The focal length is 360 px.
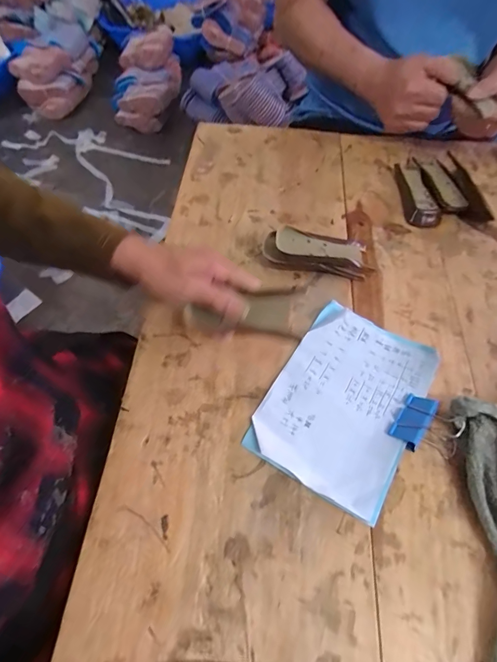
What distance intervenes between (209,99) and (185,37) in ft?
1.99

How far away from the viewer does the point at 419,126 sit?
1.793 feet

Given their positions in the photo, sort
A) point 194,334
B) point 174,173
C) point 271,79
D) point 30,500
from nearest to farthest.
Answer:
1. point 30,500
2. point 194,334
3. point 271,79
4. point 174,173

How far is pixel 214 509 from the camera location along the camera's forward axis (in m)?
0.31

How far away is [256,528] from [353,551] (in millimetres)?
82

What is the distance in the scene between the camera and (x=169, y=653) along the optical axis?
260 millimetres

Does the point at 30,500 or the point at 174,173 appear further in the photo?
the point at 174,173

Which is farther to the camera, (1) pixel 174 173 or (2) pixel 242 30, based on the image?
(2) pixel 242 30

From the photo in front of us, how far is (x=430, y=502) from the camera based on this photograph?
31.5 cm

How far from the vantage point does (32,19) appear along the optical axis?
177.0 centimetres

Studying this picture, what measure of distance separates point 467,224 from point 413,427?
330mm

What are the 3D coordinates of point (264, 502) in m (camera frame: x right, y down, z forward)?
(0.014, 0.149, 0.310)

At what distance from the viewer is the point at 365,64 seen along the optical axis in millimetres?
514

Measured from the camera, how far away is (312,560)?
290mm

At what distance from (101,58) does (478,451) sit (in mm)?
2242

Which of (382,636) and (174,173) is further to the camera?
(174,173)

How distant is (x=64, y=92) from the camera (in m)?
1.70

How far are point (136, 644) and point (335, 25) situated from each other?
30.69 inches

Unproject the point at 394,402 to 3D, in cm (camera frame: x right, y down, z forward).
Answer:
(14.7, 7.2, 35.8)

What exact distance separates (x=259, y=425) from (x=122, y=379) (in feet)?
0.65

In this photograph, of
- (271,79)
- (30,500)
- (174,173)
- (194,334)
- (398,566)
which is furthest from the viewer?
(174,173)

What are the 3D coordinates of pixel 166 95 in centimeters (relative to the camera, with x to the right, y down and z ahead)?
(-38.5, -110.1, 167.1)

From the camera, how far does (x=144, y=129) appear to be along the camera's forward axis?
1644 mm
